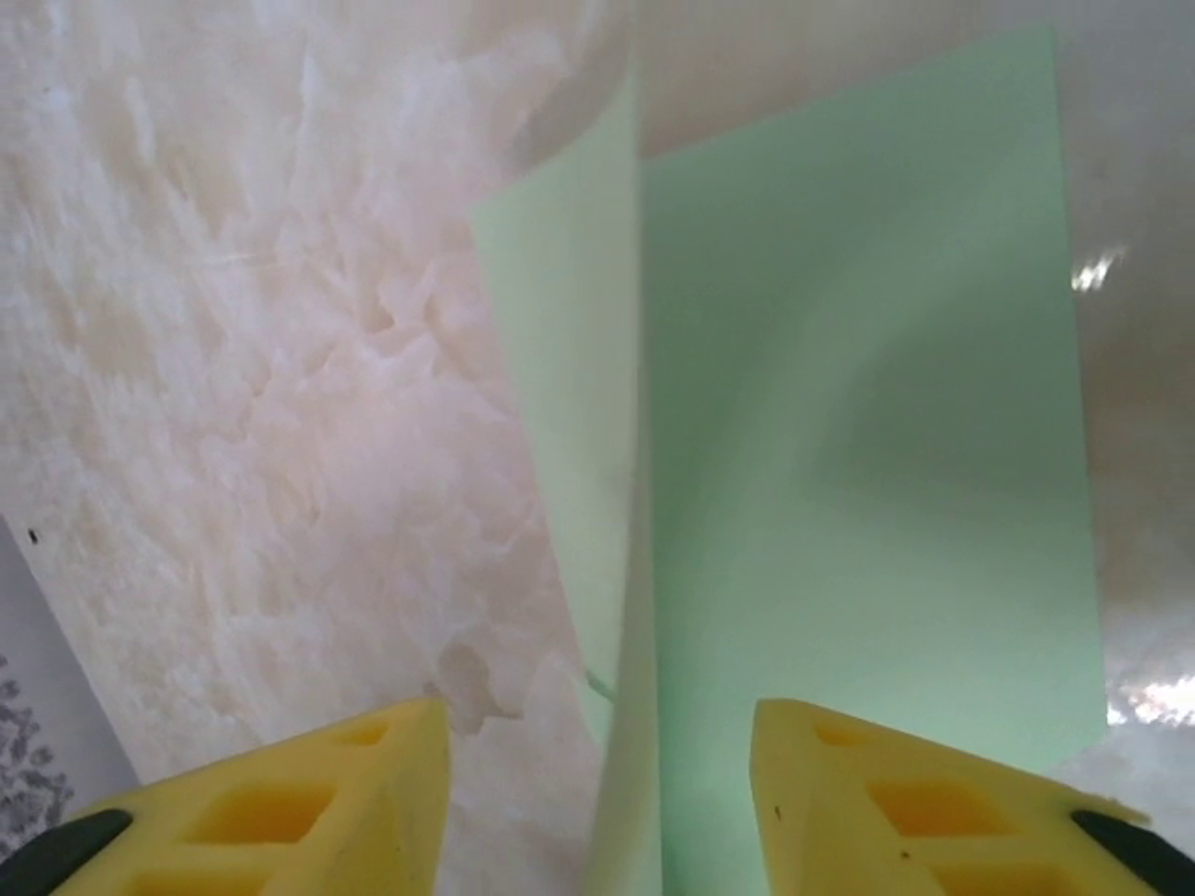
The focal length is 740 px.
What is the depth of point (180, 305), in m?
0.25
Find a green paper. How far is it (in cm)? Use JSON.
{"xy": [878, 555], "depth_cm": 11.9}
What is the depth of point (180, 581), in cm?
34.3
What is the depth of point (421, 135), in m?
0.16
